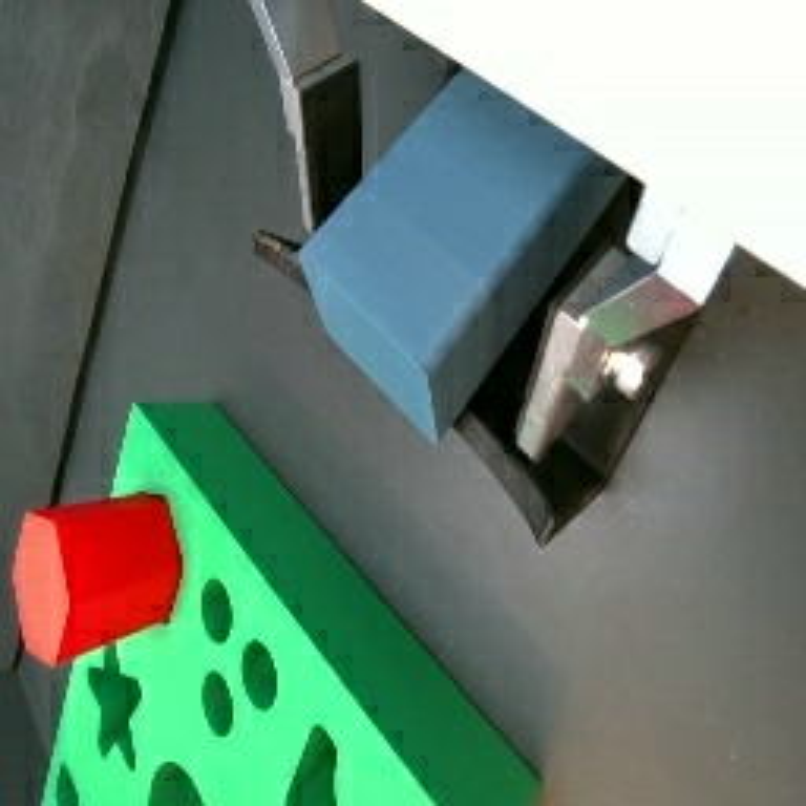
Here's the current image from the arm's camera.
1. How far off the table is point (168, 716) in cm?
4.9 cm.
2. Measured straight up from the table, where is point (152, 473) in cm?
4.9 cm.
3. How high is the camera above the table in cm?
19.3 cm.
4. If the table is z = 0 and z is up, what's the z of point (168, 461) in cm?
4.9 cm.
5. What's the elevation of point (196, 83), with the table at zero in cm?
0.0 cm.
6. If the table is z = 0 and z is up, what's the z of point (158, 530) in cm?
5.8 cm.
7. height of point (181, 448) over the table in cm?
4.2 cm.
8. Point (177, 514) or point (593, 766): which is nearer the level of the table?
Point (593, 766).
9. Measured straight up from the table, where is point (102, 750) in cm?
4.8 cm.
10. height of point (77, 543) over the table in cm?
9.3 cm.
